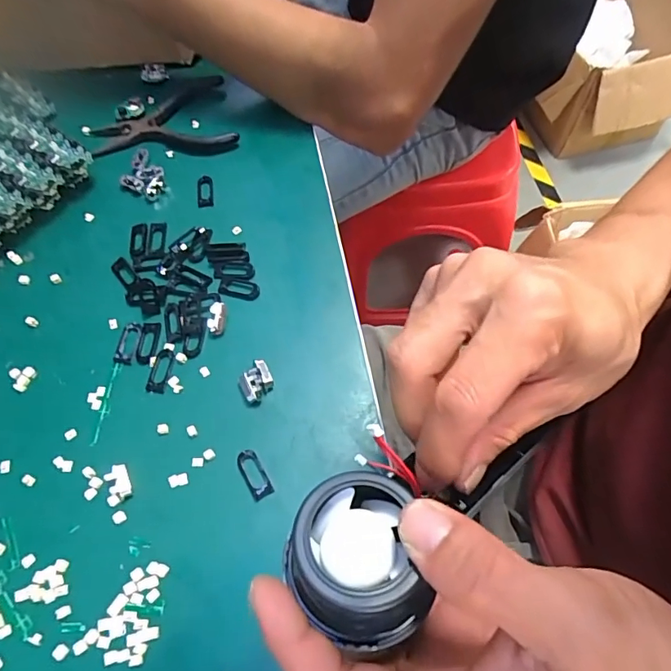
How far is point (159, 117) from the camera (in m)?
0.395
